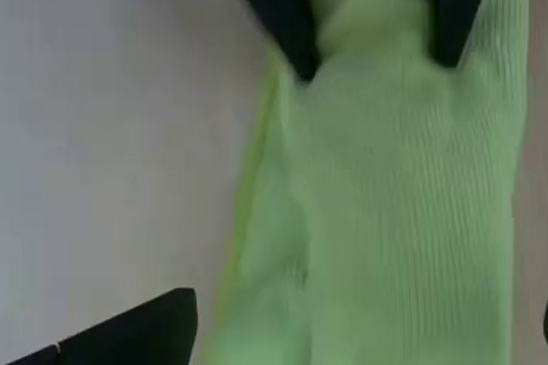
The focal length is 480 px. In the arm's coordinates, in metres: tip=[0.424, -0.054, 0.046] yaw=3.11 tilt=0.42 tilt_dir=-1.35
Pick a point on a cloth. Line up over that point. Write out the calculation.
Cloth: pixel (358, 356)
Where the gripper would land: (376, 301)
Error right in the image ≈ -0.006 m
Error up in the image ≈ -0.015 m
Image right, in the arm's axes = (cos(yaw), sin(yaw)) = (cos(3.11), sin(3.11)) = (-1.000, 0.032)
Image up, in the arm's axes = (-sin(yaw), cos(yaw)) = (-0.032, -1.000)
Move = error right · image right + error up · image up = -0.006 · (-1.000, 0.032) + (-0.015) · (-0.032, -1.000) = (0.006, 0.015) m
New position = tip + move = (0.424, -0.054) + (0.006, 0.015) = (0.430, -0.039) m
Length of the move = √(0.006² + 0.015²) = 0.016 m
Lined up to begin with (within 0.02 m)? 0.016 < 0.02, so yes
